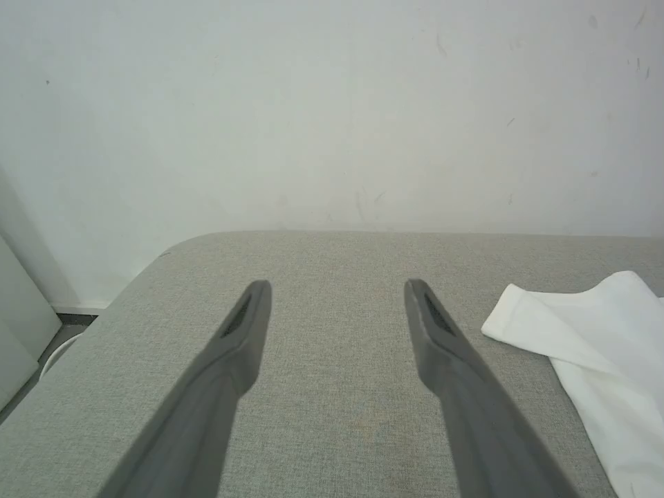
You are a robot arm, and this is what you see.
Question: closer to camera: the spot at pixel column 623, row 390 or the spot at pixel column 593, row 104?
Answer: The spot at pixel column 623, row 390.

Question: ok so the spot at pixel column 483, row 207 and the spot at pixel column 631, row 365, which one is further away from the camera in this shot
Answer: The spot at pixel column 483, row 207.

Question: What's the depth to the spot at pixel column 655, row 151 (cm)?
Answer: 49.9 cm.

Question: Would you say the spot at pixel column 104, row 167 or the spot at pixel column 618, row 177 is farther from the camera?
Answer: The spot at pixel column 104, row 167.

